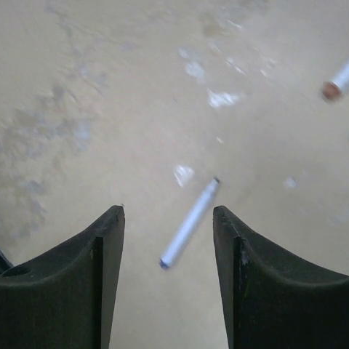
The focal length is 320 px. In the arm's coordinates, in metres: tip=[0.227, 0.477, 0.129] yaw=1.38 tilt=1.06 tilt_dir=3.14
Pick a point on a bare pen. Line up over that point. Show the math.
Bare pen: pixel (190, 221)
Going straight down, the gripper lands at: (214, 216)
Offset right in the image ~ -0.020 m
Offset up in the image ~ -0.004 m
Image right, in the arm's axes = (cos(yaw), sin(yaw)) = (cos(1.38), sin(1.38)) = (0.190, 0.982)
Image up, in the arm's axes = (-sin(yaw), cos(yaw)) = (-0.982, 0.190)
Move = offset right * image right + offset up * image up = -0.020 * (0.190, 0.982) + (-0.004) * (-0.982, 0.190) = (0.000, -0.020) m
Target = tip + move = (0.227, 0.477) + (0.000, -0.020) = (0.227, 0.457) m
Length of the move = sqrt(0.000**2 + (-0.020)**2) = 0.02000 m
Lined up before the move (within 0.02 m)? 0.02000 >= 0.02, so no
